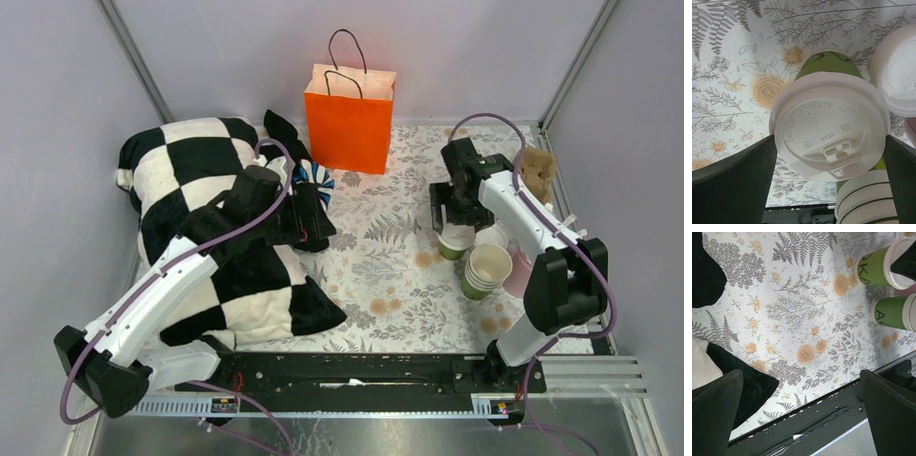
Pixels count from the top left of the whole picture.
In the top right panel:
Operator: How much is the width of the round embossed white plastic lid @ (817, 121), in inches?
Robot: 3.2 in wide.
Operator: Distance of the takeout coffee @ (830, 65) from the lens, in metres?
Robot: The depth is 0.162 m.
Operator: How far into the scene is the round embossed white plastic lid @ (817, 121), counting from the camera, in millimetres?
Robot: It's about 130 mm away.
